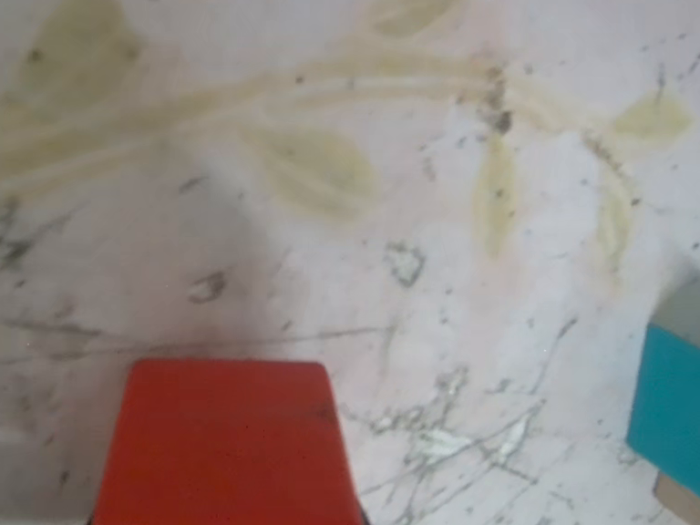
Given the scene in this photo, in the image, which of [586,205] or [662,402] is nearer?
[586,205]

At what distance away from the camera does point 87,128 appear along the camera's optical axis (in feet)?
0.246

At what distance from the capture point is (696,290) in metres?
0.192

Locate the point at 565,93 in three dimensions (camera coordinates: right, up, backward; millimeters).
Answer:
(41, 32, -129)

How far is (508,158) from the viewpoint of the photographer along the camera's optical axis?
0.126 metres

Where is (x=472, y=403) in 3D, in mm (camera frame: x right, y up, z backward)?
(26, -29, -151)

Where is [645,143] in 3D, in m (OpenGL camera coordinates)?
(0.064, 0.026, -0.151)

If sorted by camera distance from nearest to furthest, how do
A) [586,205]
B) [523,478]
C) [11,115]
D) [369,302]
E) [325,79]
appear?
[11,115]
[325,79]
[369,302]
[586,205]
[523,478]

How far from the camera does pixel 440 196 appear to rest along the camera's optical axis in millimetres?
120

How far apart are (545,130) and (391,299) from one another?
0.145 feet

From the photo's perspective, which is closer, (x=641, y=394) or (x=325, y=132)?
(x=325, y=132)

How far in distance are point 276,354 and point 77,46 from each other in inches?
2.39

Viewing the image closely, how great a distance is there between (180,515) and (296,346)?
47mm

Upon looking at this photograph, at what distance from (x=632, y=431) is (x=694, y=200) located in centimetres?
6.5

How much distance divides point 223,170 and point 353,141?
0.024 metres

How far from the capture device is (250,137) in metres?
0.090

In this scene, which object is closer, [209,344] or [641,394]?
[209,344]

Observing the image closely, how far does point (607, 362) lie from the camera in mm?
179

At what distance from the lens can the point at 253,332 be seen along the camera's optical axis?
10.6 centimetres

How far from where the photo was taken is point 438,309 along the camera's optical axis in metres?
0.132

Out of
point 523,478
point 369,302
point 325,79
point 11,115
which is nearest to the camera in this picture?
point 11,115

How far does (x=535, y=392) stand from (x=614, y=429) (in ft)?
0.144

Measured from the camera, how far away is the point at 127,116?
78mm
